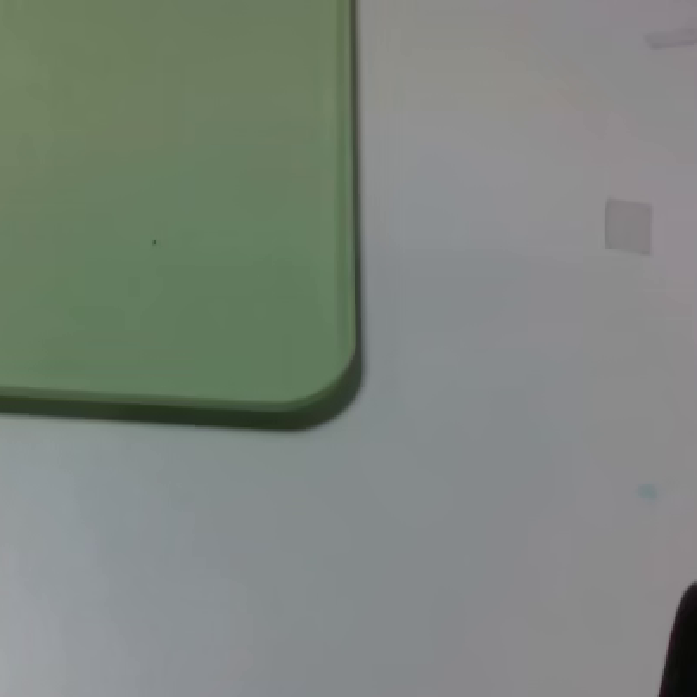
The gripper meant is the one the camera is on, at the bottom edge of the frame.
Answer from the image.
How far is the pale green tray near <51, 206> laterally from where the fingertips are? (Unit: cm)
6.6 cm to the left.
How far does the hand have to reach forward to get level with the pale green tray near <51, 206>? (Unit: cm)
About 34.1 cm.
